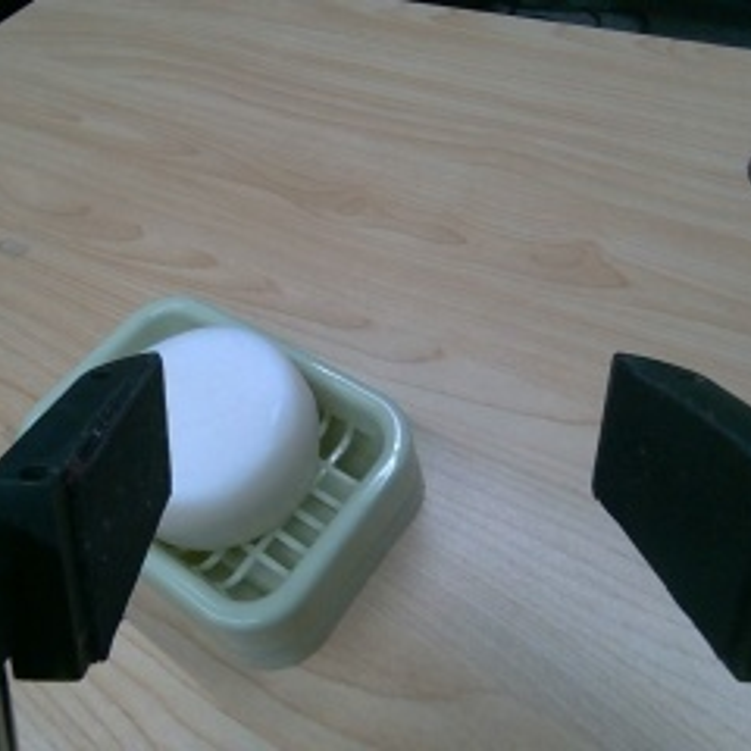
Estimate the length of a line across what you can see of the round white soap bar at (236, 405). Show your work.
Real span ≈ 6.4 cm
Edge pixels: (235, 329), (238, 542)
Span in the image = sqrt((238 - 235)^2 + (542 - 329)^2) = 213 px
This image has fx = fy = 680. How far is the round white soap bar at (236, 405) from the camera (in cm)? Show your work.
Distance from the camera = focal length * real span / span in the image = 680 * 6.4 / 213 = 20.4 cm
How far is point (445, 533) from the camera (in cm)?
21.5
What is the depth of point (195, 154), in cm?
36.6
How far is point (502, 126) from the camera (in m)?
0.334
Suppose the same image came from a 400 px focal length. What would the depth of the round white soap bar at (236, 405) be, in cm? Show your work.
Distance from the camera = focal length * real span / span in the image = 400 * 6.4 / 213 = 12.0 cm
